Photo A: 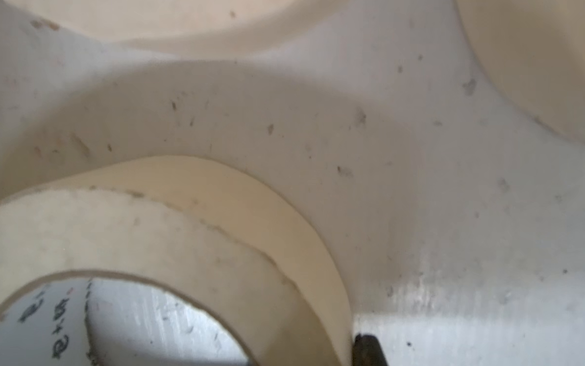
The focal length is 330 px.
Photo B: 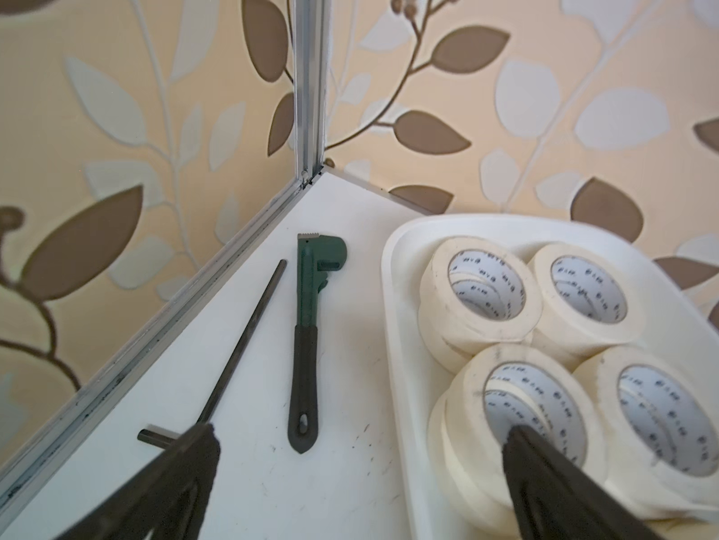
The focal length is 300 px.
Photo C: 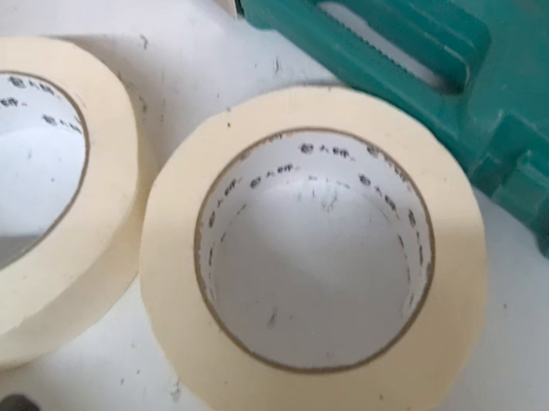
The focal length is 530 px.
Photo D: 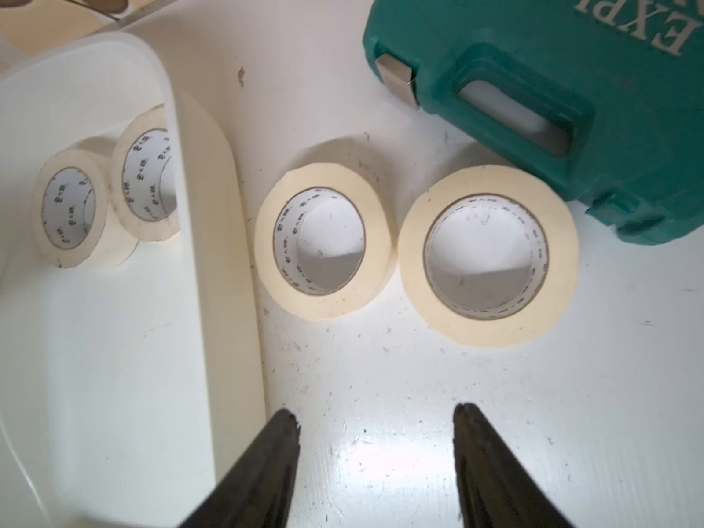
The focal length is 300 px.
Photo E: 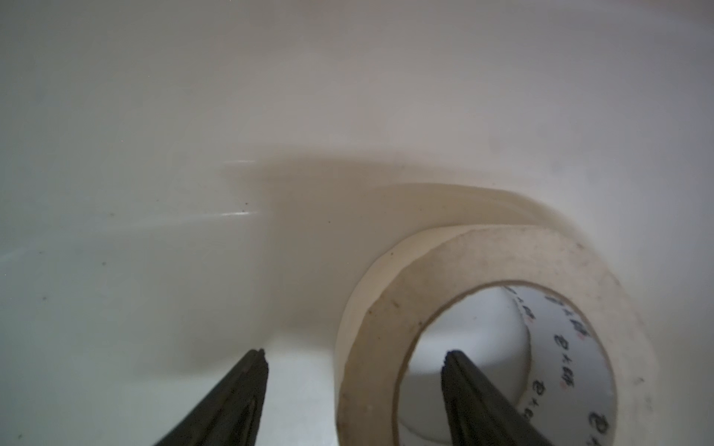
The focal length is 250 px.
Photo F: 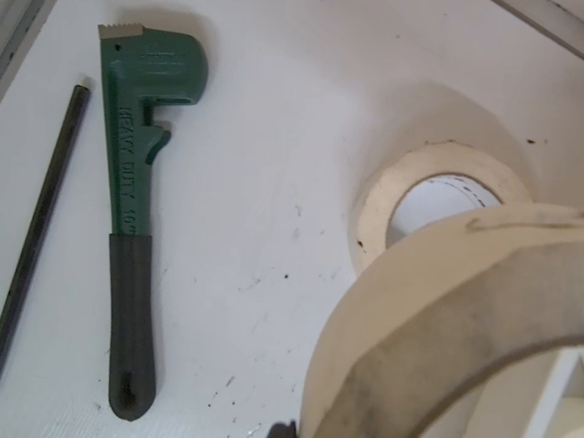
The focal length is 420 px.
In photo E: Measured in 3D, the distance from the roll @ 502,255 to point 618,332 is 0.052 m.
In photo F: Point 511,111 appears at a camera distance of 0.271 m.
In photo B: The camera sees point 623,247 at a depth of 0.345 m.
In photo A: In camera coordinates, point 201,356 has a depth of 0.120 m.
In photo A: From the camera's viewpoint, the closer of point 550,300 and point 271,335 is point 271,335.
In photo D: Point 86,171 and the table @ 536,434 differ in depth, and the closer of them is the table @ 536,434.
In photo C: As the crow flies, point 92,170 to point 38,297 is 0.043 m.
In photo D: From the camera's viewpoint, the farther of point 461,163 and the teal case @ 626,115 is point 461,163.
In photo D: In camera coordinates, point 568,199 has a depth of 0.183 m.
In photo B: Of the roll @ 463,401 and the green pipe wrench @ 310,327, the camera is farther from the green pipe wrench.
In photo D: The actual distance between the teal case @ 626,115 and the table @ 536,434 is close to 0.206 m.
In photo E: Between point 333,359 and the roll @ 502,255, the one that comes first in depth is the roll @ 502,255.
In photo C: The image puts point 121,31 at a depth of 0.261 m.
